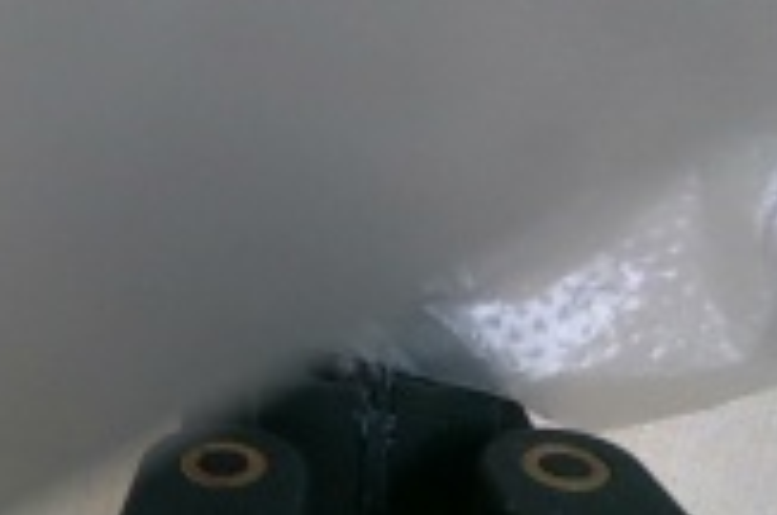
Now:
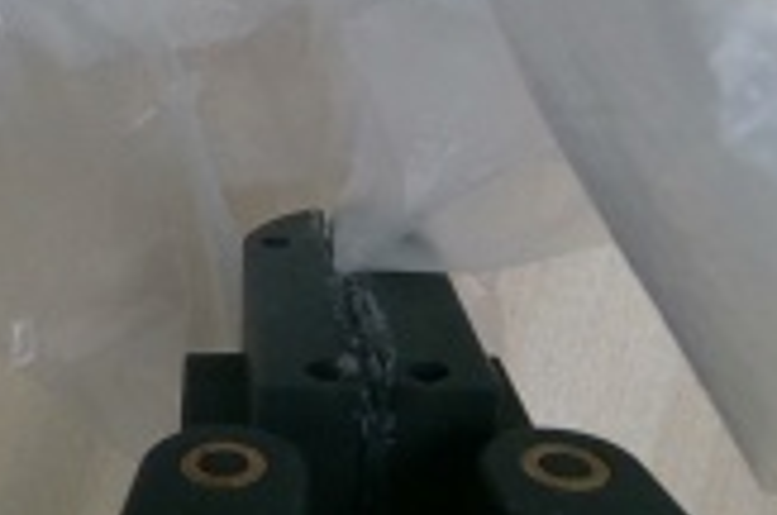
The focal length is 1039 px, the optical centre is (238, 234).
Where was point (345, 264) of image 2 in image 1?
out of view
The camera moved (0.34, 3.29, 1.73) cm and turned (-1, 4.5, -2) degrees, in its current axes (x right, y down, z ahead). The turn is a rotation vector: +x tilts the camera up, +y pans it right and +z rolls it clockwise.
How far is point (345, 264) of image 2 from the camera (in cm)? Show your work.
Same point in image 1: out of view, so can't triangulate
Depth by eye ≈ 9.6 cm
